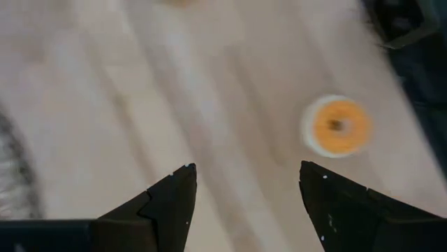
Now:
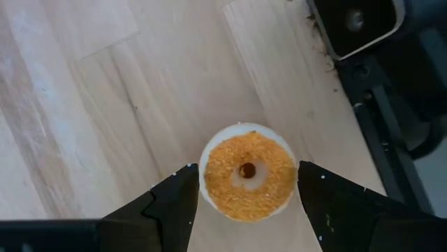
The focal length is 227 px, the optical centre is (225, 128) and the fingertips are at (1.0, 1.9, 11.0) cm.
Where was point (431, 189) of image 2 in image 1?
out of view
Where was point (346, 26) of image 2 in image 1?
[392, 24]
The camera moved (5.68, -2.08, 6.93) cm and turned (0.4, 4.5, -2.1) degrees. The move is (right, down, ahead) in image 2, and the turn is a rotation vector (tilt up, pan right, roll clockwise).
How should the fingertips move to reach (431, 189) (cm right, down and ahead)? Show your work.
Same point in image 1: out of view, so can't triangulate
Depth ≈ 11.4 cm
Right of the camera ≈ 10.5 cm
Down from the camera ≈ 3.1 cm
Offset = (right, down, depth) - fingertips = (10.5, 3.1, 11.4) - (1.0, 1.9, 11.0) = (9.5, 1.2, 0.4) cm
Between the fingers? no
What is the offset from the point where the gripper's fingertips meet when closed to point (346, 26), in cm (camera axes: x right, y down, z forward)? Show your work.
Same point in image 1: (392, 24)
Lens distortion: small, but the shift is too small to rely on once the turn is undone
Depth ≈ 9.2 cm
Right of the camera = (x - centre x) × depth / focal length = (346 - 225) × 9.2 / 227 = 4.9 cm
Down from the camera = (y - centre y) × depth / focal length = (26 - 128) × 9.2 / 227 = -4.1 cm
Offset = (right, down, depth) - fingertips = (4.9, -4.1, 9.2) - (1.0, 1.9, 11.0) = (3.9, -6.0, -1.8) cm
Between the fingers? no
